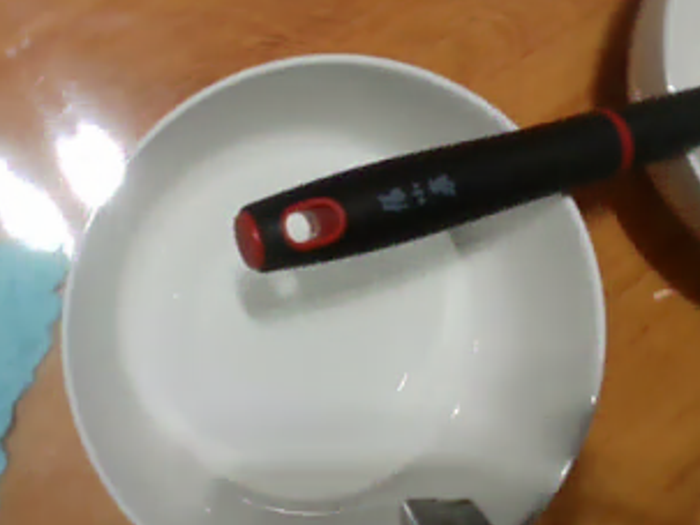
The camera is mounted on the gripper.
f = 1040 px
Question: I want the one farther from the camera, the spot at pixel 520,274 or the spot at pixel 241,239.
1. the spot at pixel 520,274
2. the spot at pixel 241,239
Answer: 1

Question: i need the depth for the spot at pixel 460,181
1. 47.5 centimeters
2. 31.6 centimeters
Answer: 2

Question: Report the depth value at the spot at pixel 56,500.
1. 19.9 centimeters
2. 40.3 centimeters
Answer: 2

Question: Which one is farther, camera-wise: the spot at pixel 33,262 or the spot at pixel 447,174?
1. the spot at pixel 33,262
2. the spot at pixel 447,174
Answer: 1

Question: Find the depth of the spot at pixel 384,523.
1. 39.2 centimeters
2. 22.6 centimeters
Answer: 1

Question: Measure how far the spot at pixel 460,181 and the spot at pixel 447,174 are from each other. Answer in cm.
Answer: 0.5 centimeters.

